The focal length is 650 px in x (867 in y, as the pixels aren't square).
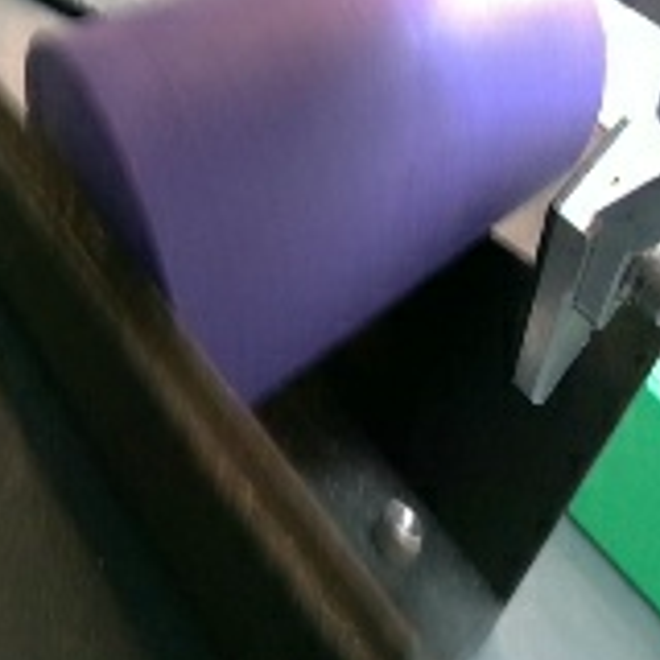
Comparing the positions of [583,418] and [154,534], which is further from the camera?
[583,418]

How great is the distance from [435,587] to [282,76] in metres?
0.088

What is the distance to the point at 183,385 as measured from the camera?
0.069 m

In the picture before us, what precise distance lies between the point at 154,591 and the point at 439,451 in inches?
3.09

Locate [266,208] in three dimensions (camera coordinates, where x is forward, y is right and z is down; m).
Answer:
(0.084, -0.008, -0.012)

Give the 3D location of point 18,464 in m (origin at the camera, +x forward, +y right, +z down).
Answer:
(0.102, -0.048, 0.016)

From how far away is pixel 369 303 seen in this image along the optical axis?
0.341 ft

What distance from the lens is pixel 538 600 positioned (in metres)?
0.180

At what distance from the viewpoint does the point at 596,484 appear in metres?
0.244

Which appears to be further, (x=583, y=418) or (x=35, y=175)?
(x=583, y=418)

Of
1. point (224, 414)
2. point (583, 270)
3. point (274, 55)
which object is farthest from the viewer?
point (583, 270)

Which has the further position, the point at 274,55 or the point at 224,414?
the point at 274,55

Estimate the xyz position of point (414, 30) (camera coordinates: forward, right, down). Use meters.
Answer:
(0.099, 0.013, -0.035)

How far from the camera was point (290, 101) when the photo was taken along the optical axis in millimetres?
87

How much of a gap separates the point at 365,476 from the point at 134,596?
66mm

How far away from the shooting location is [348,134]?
9.1 centimetres

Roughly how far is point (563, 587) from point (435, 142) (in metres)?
0.139

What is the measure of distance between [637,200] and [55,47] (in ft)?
0.286

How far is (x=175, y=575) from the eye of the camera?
0.096 m

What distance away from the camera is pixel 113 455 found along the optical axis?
3.80 inches

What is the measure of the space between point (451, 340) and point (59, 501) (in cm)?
9.1

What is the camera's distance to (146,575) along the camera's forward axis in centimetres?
10.1

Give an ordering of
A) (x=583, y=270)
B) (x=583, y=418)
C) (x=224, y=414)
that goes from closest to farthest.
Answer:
(x=224, y=414) < (x=583, y=270) < (x=583, y=418)
